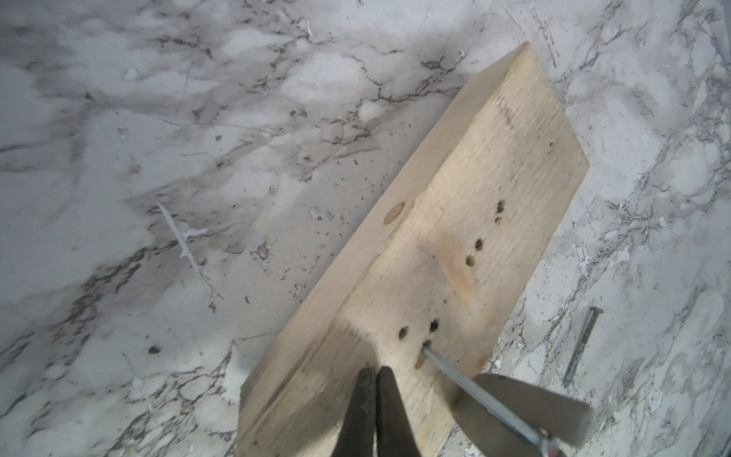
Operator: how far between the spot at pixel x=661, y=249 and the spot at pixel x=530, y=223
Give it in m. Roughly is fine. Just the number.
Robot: 0.20
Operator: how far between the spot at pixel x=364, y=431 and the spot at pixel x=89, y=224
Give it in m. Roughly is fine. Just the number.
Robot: 0.11
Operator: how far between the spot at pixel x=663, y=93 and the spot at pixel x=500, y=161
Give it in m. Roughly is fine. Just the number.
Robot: 0.22
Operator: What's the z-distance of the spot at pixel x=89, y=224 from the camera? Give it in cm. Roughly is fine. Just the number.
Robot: 9
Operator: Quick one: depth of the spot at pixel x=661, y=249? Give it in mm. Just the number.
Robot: 217
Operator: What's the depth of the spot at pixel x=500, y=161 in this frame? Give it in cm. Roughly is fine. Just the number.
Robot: 11
